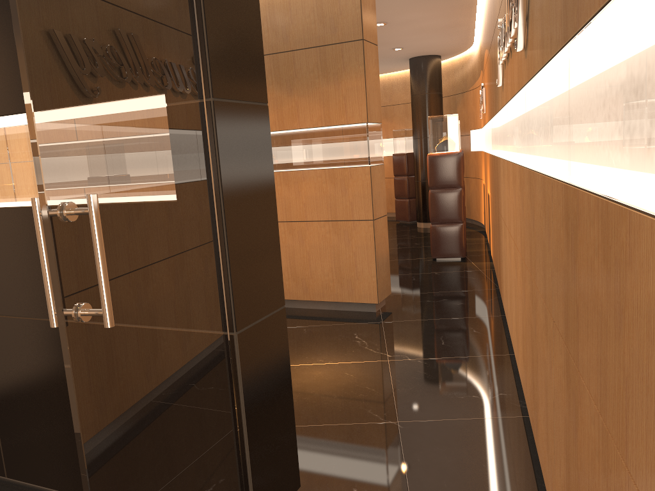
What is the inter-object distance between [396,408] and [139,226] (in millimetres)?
2397

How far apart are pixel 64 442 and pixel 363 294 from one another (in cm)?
337

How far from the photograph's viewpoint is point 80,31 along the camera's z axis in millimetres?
1387

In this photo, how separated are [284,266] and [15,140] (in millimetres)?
3639

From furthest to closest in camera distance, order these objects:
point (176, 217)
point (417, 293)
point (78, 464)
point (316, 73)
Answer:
1. point (417, 293)
2. point (316, 73)
3. point (78, 464)
4. point (176, 217)

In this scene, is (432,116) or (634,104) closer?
(634,104)

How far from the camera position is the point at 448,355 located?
4.35 meters

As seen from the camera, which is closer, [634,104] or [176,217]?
[634,104]

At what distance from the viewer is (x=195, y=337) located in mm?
1913

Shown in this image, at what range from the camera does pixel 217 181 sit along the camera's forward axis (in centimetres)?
208

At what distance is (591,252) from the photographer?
1.38 meters

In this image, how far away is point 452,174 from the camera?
7.72 metres

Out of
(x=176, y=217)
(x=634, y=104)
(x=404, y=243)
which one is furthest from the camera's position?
(x=404, y=243)

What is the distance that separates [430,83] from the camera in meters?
10.8

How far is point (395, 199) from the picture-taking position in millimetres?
12471

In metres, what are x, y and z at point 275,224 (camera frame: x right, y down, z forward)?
(-0.22, -0.09, 2.45)

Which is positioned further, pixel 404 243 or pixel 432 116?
pixel 404 243

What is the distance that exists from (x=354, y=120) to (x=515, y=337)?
8.34 feet

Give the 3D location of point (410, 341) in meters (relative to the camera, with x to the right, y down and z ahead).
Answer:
(0.69, 0.80, 4.72)

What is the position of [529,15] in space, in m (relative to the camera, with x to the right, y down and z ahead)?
(0.88, -1.00, 2.47)

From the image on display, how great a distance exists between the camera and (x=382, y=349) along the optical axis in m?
4.59

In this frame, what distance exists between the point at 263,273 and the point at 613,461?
1.48 meters

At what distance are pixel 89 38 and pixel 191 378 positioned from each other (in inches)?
42.2
